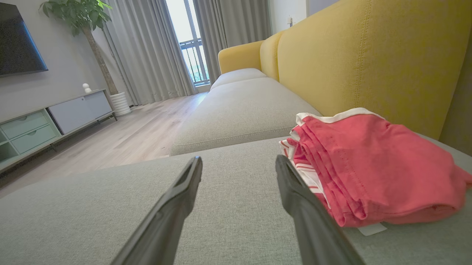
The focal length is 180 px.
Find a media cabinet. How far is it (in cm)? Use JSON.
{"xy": [55, 117], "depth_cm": 183.4}
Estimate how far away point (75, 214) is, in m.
0.292
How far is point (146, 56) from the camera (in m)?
3.353
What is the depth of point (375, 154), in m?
0.201
